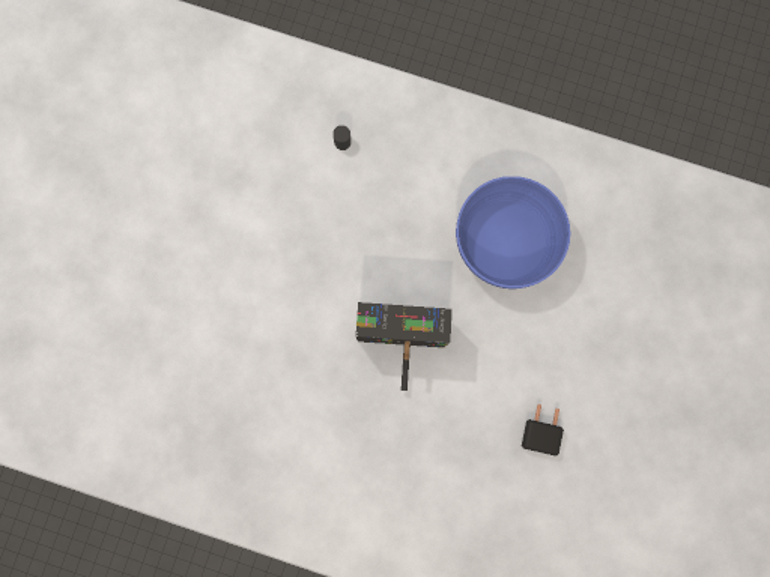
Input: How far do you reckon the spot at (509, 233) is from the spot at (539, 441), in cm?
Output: 21.9 cm
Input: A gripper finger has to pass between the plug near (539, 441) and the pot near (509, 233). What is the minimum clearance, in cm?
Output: 12.1 cm
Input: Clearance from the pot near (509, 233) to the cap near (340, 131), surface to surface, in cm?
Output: 14.0 cm
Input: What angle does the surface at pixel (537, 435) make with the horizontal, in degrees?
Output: 1°
